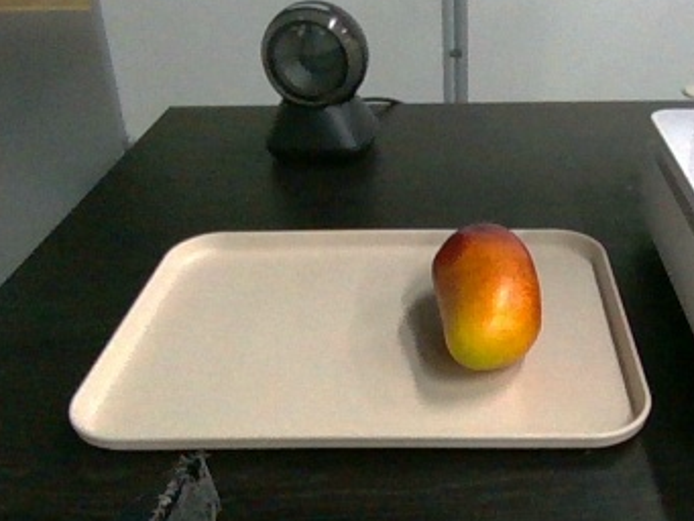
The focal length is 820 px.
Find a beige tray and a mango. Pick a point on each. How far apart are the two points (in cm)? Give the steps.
Beige tray: pixel (267, 357), depth ≈ 47.9 cm
Mango: pixel (489, 296), depth ≈ 44.2 cm
Gap in the image plane ≈ 13.4 cm
Depth gap = 47.9 − 44.2 = 3.7 cm
Total distance = √(gap in the image plane² + depth gap²) = √(13.4² + 3.7²) = 13.9 cm
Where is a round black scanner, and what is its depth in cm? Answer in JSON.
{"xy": [320, 80], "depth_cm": 71.9}
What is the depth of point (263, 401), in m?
0.45
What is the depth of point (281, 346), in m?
0.49
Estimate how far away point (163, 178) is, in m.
0.71
